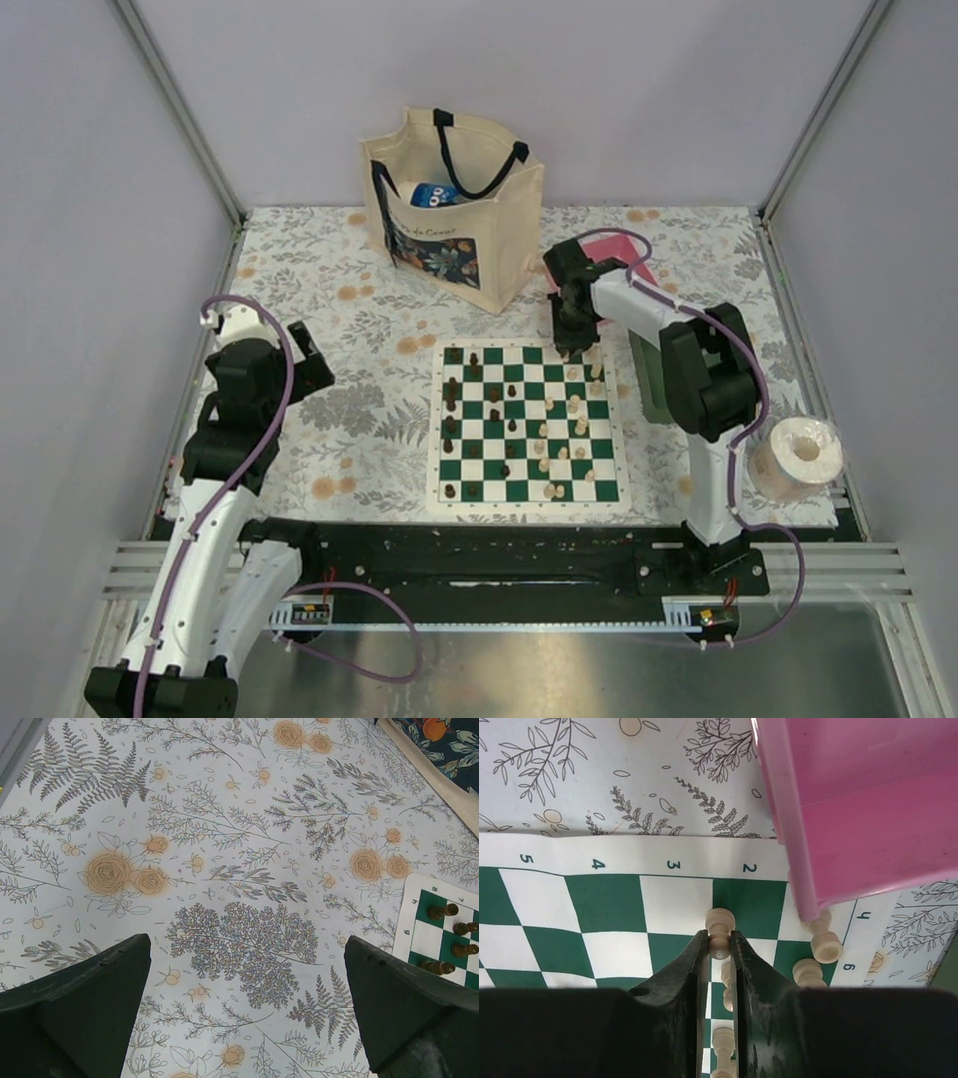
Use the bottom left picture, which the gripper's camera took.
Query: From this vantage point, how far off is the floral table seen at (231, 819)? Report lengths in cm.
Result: 36.5 cm
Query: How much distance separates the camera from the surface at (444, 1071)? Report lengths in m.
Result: 0.070 m
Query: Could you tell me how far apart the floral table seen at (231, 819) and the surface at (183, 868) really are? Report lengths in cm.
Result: 7.7 cm
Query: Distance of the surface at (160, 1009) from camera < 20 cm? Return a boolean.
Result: false
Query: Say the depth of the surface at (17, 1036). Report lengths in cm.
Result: 6.7 cm
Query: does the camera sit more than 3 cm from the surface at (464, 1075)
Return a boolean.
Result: true
